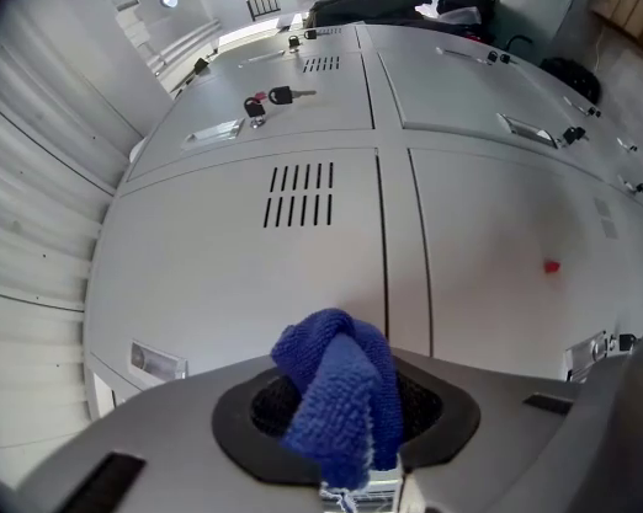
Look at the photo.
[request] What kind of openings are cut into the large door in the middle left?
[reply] Two rows of narrow vent slots
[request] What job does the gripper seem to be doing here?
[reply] Wiping lockers with a cloth
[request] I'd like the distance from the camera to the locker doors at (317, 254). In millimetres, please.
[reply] 141 mm.
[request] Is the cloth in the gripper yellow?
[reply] No, the cloth is blue.
